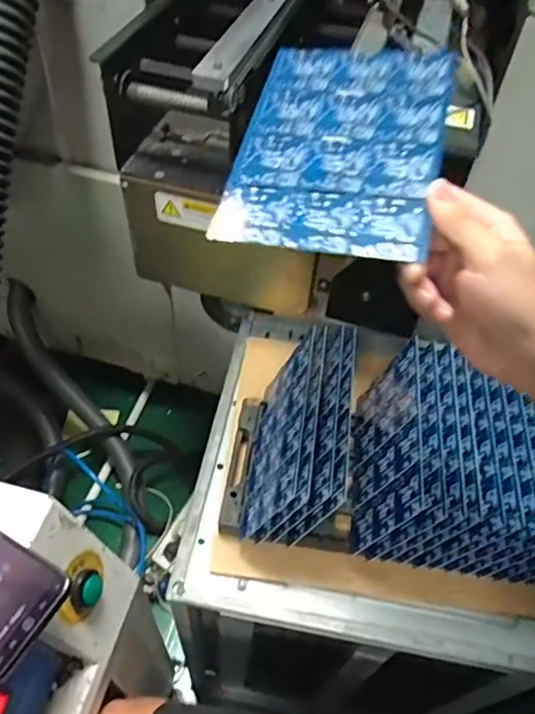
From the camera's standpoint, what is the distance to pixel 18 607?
38.3 centimetres

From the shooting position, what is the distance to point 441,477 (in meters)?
0.49

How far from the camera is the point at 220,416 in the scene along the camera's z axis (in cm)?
68.8

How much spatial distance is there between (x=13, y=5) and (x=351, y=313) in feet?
1.67

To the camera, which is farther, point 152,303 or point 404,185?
point 152,303

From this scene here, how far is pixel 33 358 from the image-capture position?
1156 mm

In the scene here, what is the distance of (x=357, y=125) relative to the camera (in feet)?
1.26

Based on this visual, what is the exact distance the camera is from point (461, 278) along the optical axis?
327 millimetres

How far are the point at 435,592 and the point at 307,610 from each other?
0.431 ft

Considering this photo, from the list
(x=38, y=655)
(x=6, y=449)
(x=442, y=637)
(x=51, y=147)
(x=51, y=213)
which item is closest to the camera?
(x=38, y=655)

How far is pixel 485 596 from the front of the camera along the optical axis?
56.3 cm

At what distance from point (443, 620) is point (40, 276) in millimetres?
988

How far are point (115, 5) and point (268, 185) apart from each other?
0.49 metres

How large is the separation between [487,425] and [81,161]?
0.74 m

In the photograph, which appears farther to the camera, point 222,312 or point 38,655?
point 222,312

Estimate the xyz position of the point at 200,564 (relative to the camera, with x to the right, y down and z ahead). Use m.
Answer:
(-0.069, 0.213, 0.574)

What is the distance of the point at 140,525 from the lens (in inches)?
43.78

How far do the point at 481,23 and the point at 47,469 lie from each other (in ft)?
3.62

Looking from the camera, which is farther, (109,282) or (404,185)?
(109,282)

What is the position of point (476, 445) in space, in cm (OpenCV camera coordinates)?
(19.1, 8.0, 50.9)

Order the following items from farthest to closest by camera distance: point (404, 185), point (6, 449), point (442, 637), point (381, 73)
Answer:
1. point (6, 449)
2. point (442, 637)
3. point (381, 73)
4. point (404, 185)

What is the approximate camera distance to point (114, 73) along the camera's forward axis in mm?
582

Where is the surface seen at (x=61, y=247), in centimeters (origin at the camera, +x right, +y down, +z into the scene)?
(-40.1, -21.3, 108.7)
